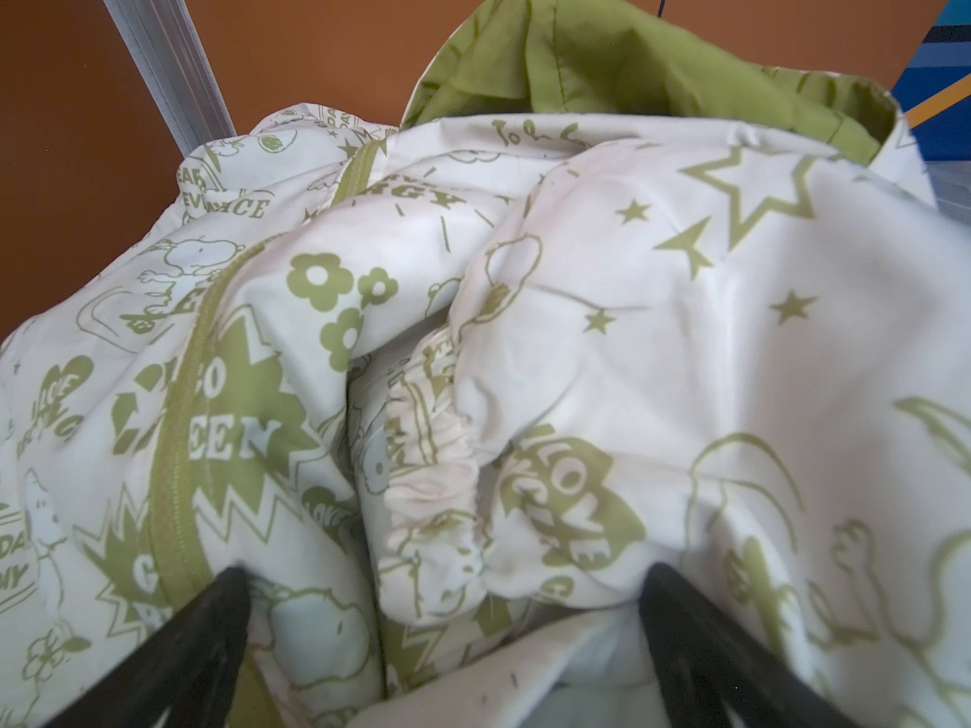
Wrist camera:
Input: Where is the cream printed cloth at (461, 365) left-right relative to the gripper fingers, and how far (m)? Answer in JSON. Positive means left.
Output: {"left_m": -0.003}
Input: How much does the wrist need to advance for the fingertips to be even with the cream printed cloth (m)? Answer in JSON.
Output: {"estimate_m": 0.020}
